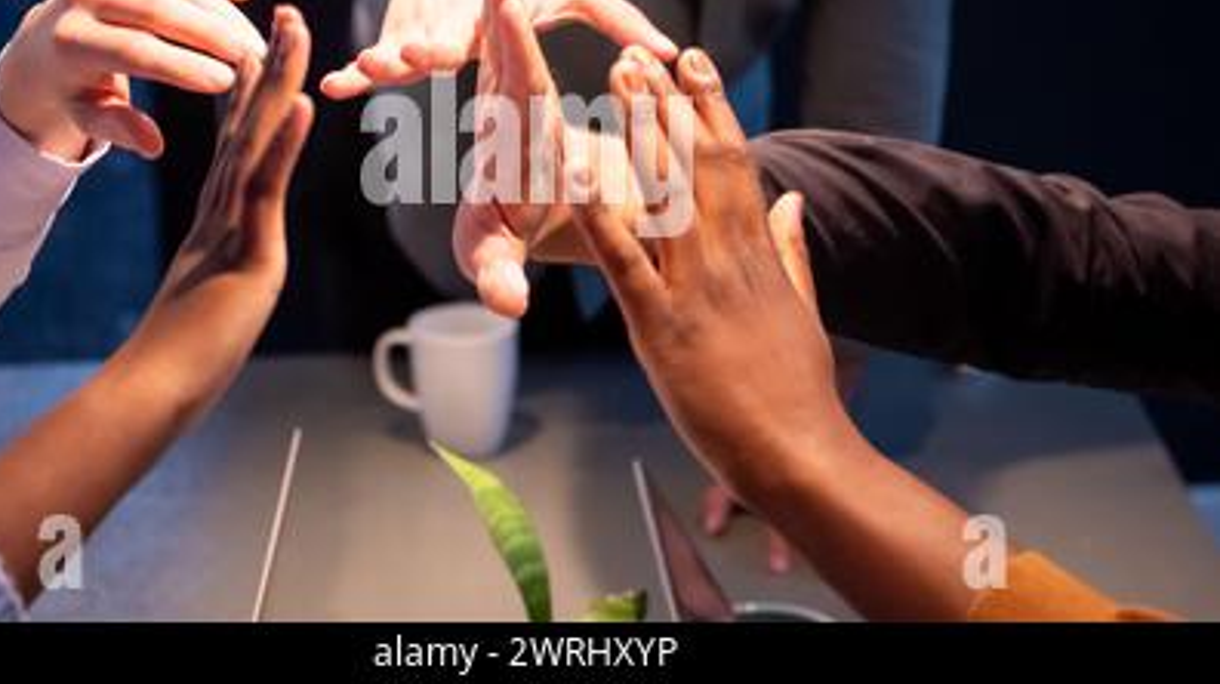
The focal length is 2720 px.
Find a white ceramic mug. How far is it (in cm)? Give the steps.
Pixel: (454, 374)
Opposite edges: (417, 312), (497, 451)
Size in pixels = √((497 - 417)² + (451 - 312)²) = 160 px
Physical size ≈ 10.0 cm
Distance = focal length · physical size / size in pixels = 2720 · 10.0 / 160 = 170.0 cm
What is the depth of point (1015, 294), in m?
1.186
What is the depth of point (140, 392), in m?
1.051
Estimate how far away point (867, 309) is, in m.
1.160
